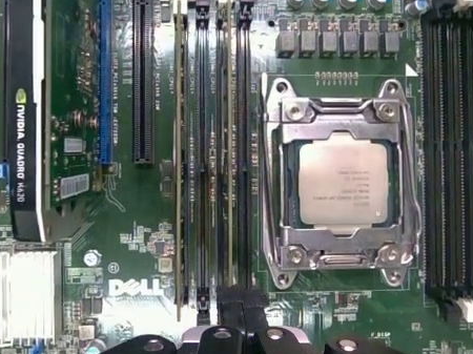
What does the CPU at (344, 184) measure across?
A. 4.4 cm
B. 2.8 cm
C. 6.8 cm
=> A
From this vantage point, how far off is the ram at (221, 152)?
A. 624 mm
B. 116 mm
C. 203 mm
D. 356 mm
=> C
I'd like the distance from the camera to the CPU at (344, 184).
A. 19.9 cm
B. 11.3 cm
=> A
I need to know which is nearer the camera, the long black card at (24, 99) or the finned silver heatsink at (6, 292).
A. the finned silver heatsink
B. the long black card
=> B
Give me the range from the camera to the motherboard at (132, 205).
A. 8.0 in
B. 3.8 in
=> A
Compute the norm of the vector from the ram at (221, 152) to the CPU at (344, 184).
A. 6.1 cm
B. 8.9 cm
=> A
